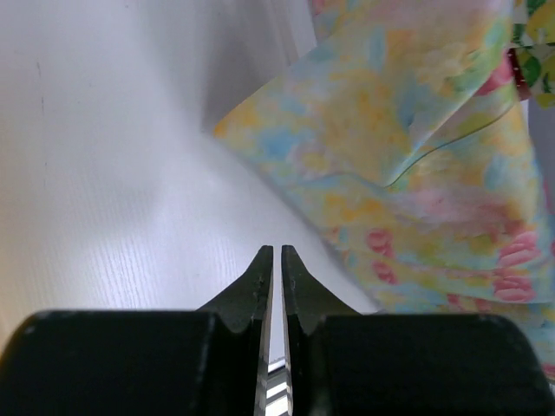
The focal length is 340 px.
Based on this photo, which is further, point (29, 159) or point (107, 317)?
point (29, 159)

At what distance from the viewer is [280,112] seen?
245mm

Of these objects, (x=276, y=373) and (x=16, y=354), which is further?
(x=276, y=373)

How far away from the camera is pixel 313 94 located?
221mm

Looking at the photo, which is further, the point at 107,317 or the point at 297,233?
the point at 297,233

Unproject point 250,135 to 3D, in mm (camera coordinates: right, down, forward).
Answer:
(-23, -58, 279)

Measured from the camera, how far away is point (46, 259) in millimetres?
259

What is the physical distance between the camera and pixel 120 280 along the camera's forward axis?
29.0 centimetres

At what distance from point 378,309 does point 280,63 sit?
34.4 centimetres

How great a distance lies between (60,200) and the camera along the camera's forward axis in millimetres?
260

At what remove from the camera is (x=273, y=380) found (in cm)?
39.2

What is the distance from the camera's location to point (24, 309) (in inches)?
10.00

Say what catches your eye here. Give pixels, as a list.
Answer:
- skirt (416, 173)

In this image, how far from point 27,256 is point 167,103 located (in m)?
0.165

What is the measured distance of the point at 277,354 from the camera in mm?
388

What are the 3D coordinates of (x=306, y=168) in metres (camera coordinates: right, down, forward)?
(0.024, -0.031, 0.281)

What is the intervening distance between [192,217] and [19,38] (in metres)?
0.184

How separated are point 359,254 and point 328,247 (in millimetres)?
69
